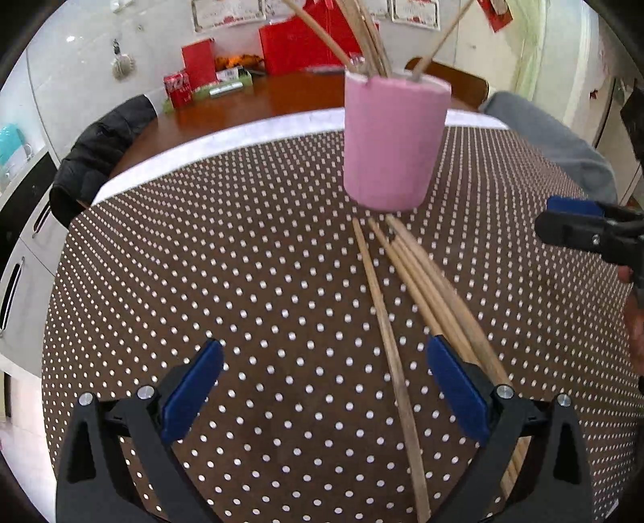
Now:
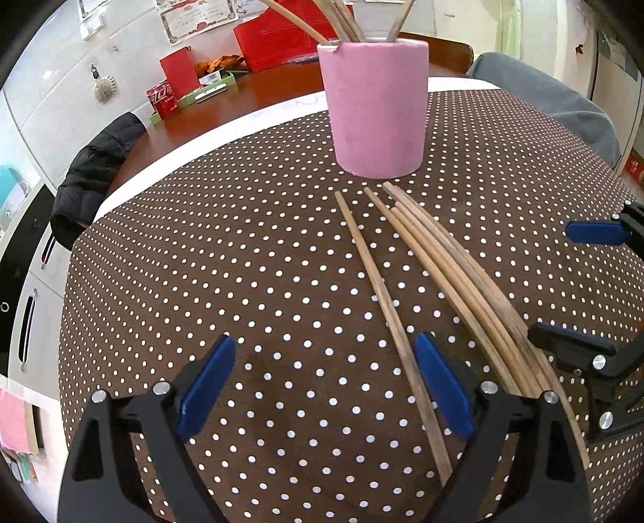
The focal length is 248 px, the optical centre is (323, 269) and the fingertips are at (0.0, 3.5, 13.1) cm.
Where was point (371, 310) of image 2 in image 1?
[361, 337]
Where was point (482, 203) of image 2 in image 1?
[476, 246]
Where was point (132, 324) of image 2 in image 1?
[125, 317]
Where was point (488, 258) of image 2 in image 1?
[473, 301]
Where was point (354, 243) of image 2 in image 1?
[352, 272]
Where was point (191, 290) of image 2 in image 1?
[189, 293]
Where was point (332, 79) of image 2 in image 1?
[356, 109]
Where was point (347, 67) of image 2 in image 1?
[372, 101]
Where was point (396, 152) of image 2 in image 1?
[402, 188]
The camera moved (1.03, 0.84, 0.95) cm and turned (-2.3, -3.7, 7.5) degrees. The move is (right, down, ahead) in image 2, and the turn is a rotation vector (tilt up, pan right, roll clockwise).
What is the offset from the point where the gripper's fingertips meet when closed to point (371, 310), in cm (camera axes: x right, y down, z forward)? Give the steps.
Match in image 1: (361, 337)
Lens distortion: small
Without the rotation = (361, 337) rotated by (2.3, 3.7, -7.5) degrees = (385, 321)
Disparity in x = 385 - 371 = 14 px
Pixels from centre = 385 - 323 = 62 px
Depth = (focal length × move right - pixels from centre × move ahead) / disparity = (248 × 1.03 - 62 × 0.95) / 14 = (255.44 - 58.9) / 14 = 196.54 / 14 = 14.0 cm
Right of the camera = (x - centre x) × depth / focal length = (371 - 323) × 14.0 / 248 = 2.7 cm
Down from the camera = (y - centre y) × depth / focal length = (310 - 269) × 14.0 / 248 = 2.3 cm
Offset = (right, down, depth) - fingertips = (2.7, 2.3, 14.0) - (0.0, 3.5, 13.1) = (2.7, -1.2, 0.9) cm
If I closed now, would that point be between the fingertips? maybe
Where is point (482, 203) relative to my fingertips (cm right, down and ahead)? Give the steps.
Match in image 1: (476, 246)
Lens distortion: too large to triangulate
Depth ≈ 16.0 cm
Right of the camera ≈ 12.4 cm
Down from the camera ≈ -5.2 cm
Offset = (right, down, depth) - fingertips = (12.4, -5.2, 16.0) - (0.0, 3.5, 13.1) = (12.4, -8.7, 2.9) cm
If I closed now, would that point be between the fingertips? no
